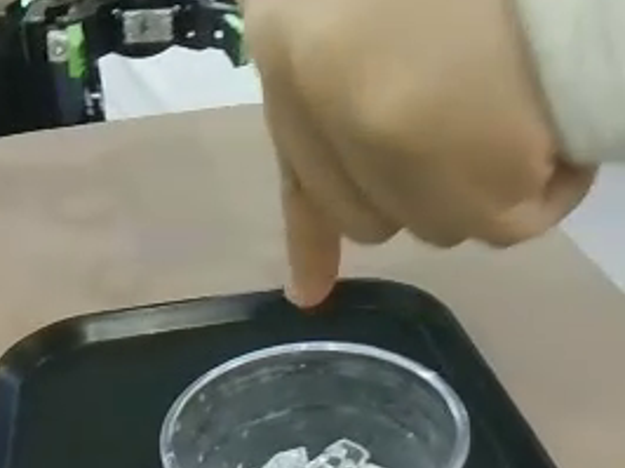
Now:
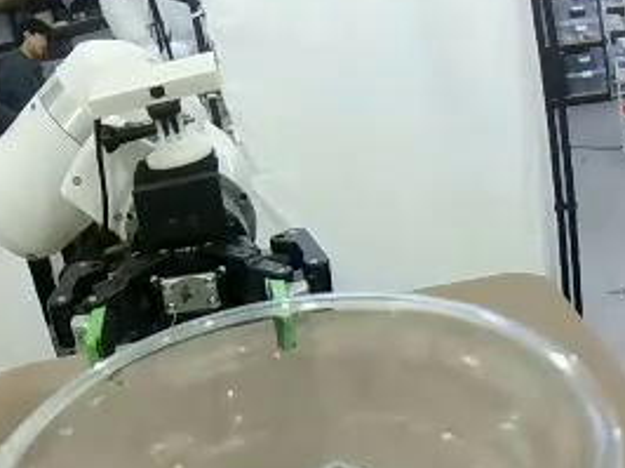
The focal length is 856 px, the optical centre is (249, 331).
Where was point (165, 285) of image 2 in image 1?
[126, 17]
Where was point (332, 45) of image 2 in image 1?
out of view
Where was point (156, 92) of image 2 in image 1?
out of view
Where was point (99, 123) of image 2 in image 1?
out of view
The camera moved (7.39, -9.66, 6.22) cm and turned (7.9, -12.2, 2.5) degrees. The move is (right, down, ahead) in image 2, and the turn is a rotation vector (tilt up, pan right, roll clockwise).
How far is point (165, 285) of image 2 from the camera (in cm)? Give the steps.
In image 1: (126, 17)
Lens distortion: too large to triangulate
Estimated depth ≈ 46.0 cm
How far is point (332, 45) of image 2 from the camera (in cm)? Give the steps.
In image 1: out of view, so can't triangulate
Estimated depth ≈ 216.8 cm
